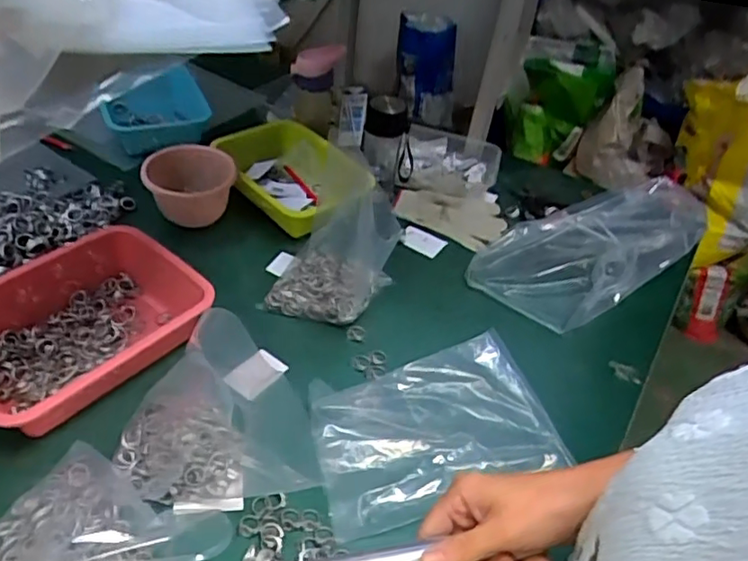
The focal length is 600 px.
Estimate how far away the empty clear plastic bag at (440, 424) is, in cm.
71.4
